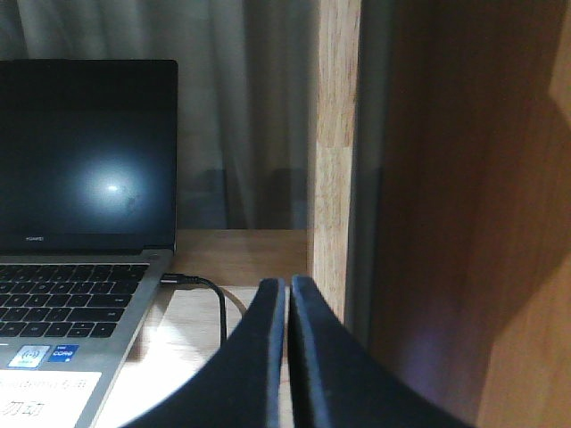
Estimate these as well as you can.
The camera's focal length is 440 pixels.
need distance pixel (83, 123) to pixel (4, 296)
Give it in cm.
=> 20.2 cm
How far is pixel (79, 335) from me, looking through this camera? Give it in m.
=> 0.356 m
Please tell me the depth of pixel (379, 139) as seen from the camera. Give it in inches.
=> 25.8 in
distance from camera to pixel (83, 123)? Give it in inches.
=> 19.7 in
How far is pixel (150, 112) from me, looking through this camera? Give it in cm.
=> 50.4 cm
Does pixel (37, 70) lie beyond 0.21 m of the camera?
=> yes
